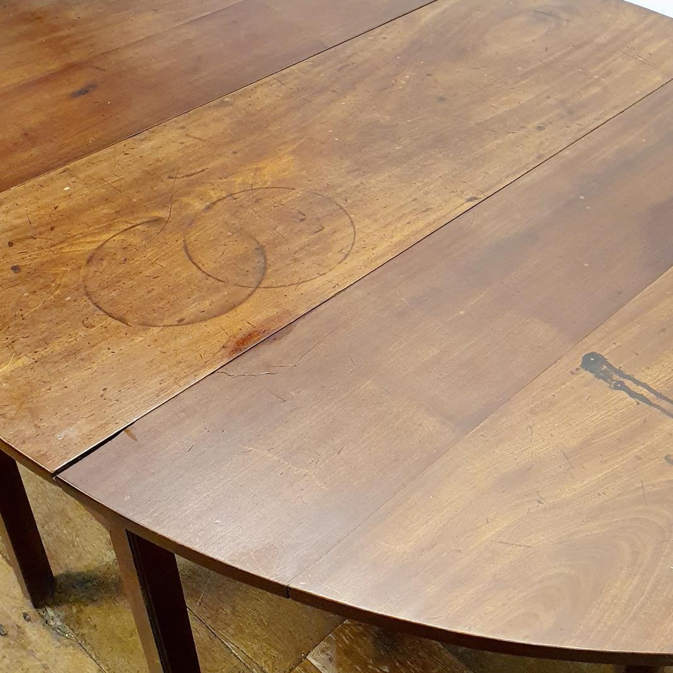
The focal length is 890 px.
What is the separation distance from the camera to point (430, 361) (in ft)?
2.44

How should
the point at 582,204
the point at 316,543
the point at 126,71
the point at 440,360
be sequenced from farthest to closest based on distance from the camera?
the point at 126,71, the point at 582,204, the point at 440,360, the point at 316,543

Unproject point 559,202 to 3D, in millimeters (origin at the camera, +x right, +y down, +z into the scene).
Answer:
(232, -140, 914)

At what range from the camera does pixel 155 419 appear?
2.31 feet

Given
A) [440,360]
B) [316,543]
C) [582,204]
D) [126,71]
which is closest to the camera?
[316,543]

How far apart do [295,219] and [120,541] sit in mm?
349

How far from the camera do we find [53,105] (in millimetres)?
1058

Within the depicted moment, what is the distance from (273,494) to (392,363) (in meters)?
0.16

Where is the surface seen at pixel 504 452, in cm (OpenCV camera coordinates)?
(13, 9, 67)

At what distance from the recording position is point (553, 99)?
3.49 ft

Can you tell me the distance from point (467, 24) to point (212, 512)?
836 millimetres

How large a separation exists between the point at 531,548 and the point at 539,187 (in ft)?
1.47

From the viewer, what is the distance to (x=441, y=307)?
79 centimetres

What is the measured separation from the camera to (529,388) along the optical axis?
28.4 inches

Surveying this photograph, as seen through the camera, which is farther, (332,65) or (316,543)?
(332,65)

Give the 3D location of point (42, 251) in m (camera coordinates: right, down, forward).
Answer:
(-0.28, -0.08, 0.85)

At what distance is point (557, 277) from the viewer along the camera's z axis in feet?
2.70

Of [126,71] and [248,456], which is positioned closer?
[248,456]

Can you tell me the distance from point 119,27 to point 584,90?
2.06 ft

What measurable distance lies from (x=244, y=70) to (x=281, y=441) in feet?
1.99

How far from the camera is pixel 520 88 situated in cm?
108

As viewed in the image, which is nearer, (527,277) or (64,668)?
(527,277)

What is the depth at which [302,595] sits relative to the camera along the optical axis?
0.60 m
